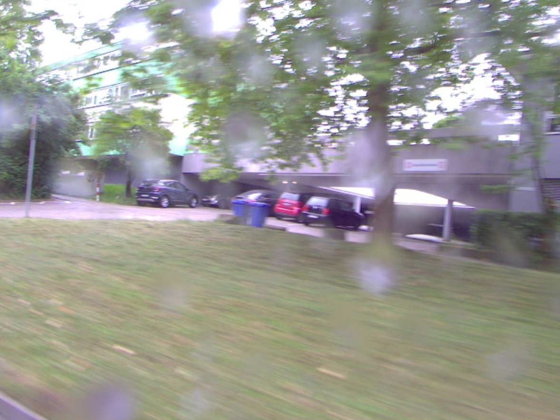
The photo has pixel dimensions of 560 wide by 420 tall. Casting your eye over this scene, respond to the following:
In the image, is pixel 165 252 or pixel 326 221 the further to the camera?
pixel 326 221

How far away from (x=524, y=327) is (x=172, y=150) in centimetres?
2931

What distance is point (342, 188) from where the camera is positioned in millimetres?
29629

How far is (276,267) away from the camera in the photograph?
29.9 feet

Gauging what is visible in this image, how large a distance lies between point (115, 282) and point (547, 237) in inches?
507

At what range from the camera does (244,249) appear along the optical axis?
35.8 ft

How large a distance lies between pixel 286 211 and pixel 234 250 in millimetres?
13402

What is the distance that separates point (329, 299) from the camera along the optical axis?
6.71m

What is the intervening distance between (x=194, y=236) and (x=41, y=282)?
6298 mm

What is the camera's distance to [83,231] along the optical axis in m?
12.8

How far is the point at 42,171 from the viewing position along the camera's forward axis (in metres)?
22.9

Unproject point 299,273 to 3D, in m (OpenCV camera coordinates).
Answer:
(0.37, 1.12, 8.63)

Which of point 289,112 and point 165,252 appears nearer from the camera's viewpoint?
point 289,112

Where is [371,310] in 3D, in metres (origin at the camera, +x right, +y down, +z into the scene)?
(1.25, 1.32, 6.26)

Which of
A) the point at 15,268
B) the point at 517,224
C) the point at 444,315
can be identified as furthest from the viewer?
the point at 517,224

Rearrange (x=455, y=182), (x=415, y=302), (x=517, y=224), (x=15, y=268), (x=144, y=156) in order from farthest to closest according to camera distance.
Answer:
(x=144, y=156), (x=455, y=182), (x=517, y=224), (x=15, y=268), (x=415, y=302)

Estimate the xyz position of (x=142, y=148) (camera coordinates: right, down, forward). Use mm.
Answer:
(-8815, -3806, 31839)

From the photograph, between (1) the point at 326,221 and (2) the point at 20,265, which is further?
(1) the point at 326,221

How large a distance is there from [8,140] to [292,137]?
1225 cm

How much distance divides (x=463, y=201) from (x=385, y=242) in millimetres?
20433

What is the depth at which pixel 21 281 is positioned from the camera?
6.68 metres

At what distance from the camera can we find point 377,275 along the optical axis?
877 centimetres

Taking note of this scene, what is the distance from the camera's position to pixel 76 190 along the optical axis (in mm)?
31130
